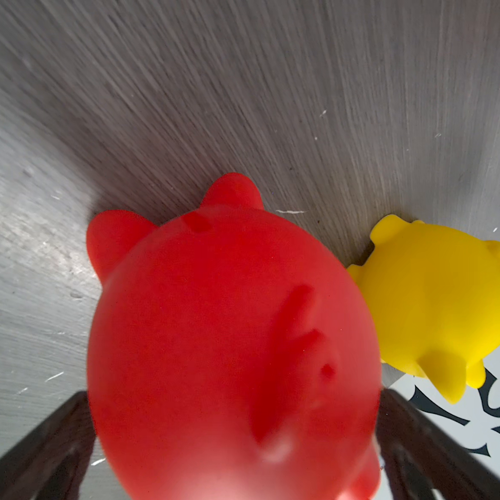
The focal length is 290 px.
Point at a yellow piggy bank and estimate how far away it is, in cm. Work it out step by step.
Position in the image: (438, 284)
Edges: (393, 366), (464, 233)
Span in pixels = √((464 − 393)² + (366 − 233)²) = 151 px
True span ≈ 10.4 cm
Distance = focal length × true span / span in pixels = 290 × 10.4 / 151 = 20.0 cm
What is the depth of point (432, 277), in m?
0.19
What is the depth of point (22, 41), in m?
0.09
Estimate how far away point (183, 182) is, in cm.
13.5
